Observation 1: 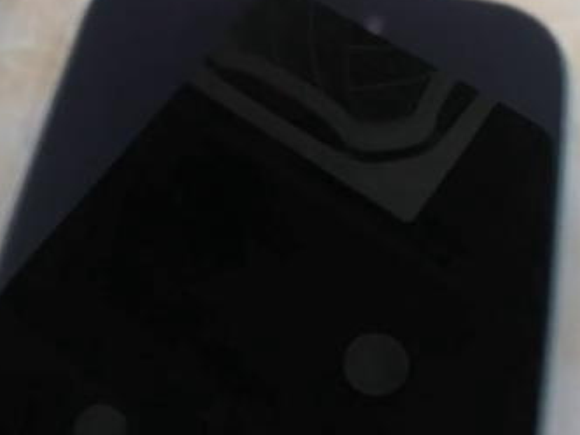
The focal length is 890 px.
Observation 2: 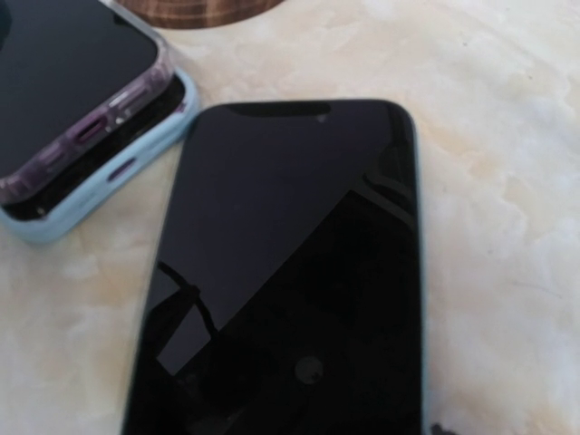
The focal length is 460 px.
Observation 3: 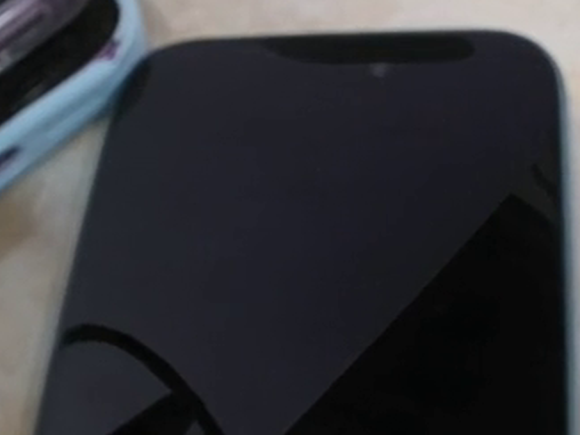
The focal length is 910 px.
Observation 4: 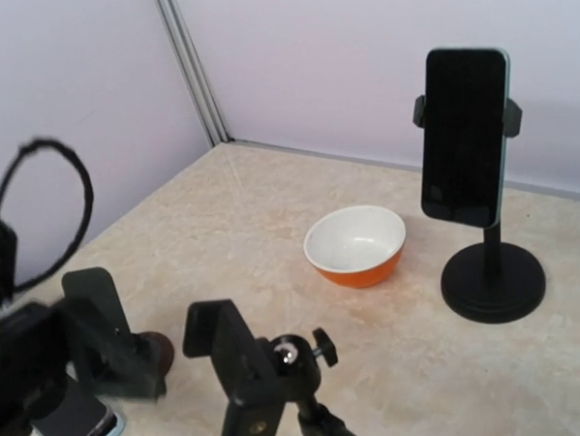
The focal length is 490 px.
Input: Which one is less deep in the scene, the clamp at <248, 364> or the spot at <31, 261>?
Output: clamp at <248, 364>
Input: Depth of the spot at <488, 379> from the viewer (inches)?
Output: 17
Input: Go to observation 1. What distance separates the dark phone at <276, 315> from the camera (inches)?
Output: 4
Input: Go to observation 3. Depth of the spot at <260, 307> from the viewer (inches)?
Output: 5
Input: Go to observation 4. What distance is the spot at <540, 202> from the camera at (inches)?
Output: 23
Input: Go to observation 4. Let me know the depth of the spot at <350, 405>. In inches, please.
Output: 18
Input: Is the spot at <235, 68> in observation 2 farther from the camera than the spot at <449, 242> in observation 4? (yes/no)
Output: No.
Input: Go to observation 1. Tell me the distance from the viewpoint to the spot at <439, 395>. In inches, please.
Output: 4
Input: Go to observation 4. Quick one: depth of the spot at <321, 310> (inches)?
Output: 22
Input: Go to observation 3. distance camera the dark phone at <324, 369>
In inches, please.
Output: 5
